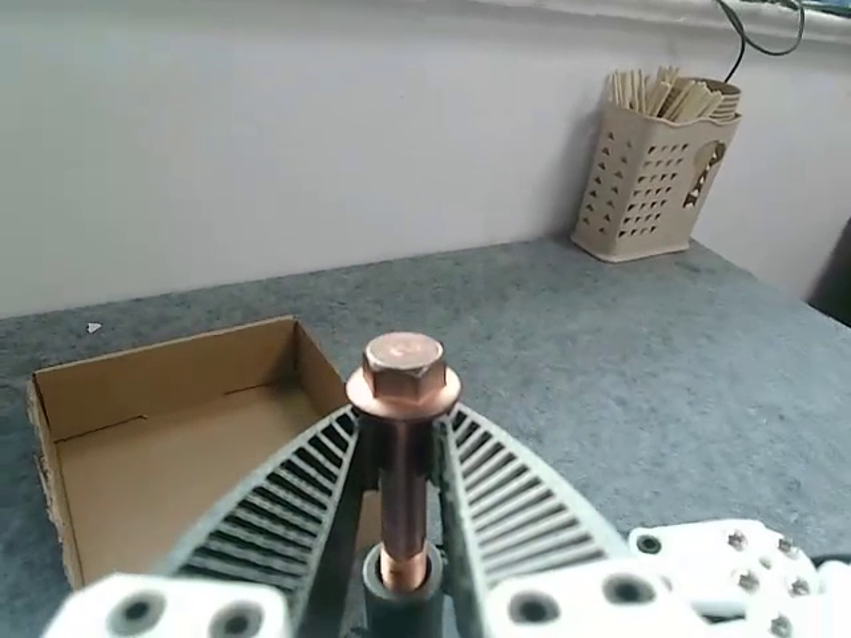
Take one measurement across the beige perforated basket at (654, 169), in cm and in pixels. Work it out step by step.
Real span ≈ 15.1 cm
Opposite edges: (634, 258), (669, 123)
Span in the image = √((669 − 634)² + (258 − 123)²) = 139 px
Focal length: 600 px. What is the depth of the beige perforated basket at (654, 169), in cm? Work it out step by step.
Distance = focal length × real span / span in the image = 600 × 15.1 / 139 = 65.2 cm
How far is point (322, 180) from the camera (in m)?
0.51
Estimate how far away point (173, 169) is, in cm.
44.3
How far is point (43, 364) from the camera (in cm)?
40.4
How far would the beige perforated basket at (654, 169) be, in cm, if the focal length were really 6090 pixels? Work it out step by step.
Distance = focal length × real span / span in the image = 6090 × 15.1 / 139 = 661.6 cm
